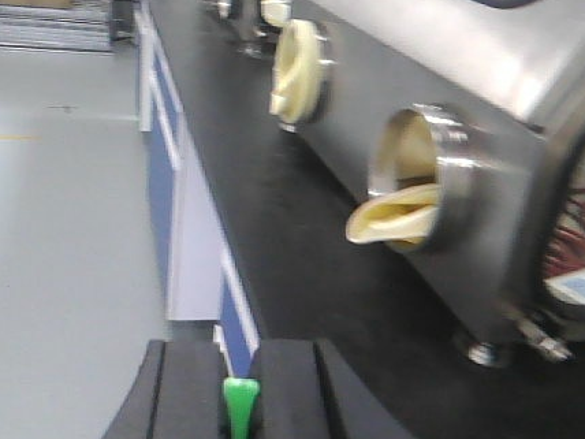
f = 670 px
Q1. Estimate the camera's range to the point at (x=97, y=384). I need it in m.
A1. ~1.586 m.

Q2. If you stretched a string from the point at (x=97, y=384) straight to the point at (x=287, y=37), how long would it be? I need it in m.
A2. ~0.993 m.

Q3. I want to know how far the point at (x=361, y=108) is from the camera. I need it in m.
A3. ~0.833 m.

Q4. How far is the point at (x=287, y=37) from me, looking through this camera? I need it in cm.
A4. ~100.8 cm.

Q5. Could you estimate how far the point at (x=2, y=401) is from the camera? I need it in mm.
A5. ~1492 mm.

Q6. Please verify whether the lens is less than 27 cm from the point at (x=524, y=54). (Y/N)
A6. N.

